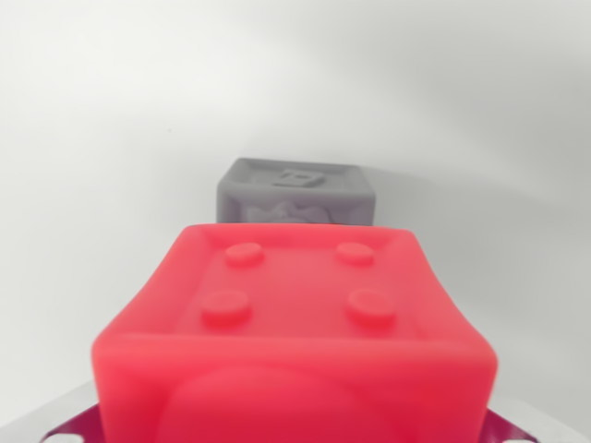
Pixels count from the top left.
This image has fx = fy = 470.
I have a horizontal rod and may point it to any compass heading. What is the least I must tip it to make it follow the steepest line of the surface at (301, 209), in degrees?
3 deg
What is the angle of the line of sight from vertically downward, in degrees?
16 deg
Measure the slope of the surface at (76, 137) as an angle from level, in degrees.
0 deg
